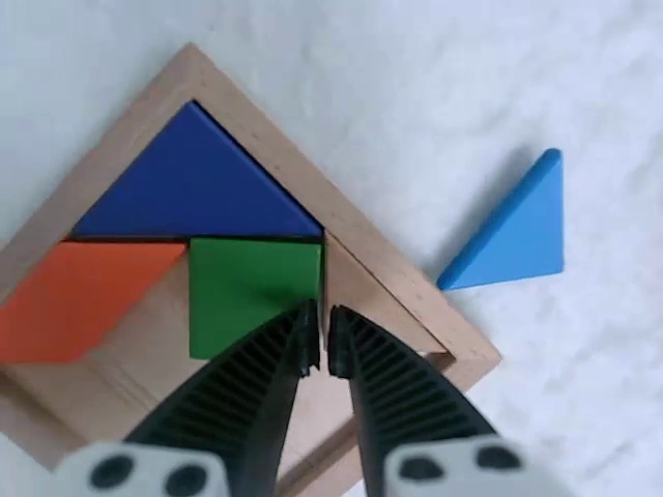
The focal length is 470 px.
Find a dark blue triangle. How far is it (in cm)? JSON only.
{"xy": [198, 181], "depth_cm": 12.4}
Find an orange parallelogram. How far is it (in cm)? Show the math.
Pixel: (78, 295)
Opposite edges: (45, 256), (114, 326)
Size in the image = √((114 - 45)² + (326 - 256)²) = 98 px
Real size ≈ 2.6 cm
Depth = focal length · real size / size in the image = 470 · 2.6 / 98 = 12.5 cm
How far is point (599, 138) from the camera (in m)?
0.138
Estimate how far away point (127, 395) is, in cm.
14.4
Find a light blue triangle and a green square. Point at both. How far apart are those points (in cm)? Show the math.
Light blue triangle: pixel (518, 233), depth ≈ 13.1 cm
Green square: pixel (254, 291), depth ≈ 13.0 cm
Gap in the image plane ≈ 7.5 cm
Depth gap = 13.1 - 13.0 = 0.1 cm
Straight-line distance = √(gap in the image plane² + depth gap²) = √(7.5² + 0.1²) = 7.5 cm
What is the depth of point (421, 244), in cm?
14.3
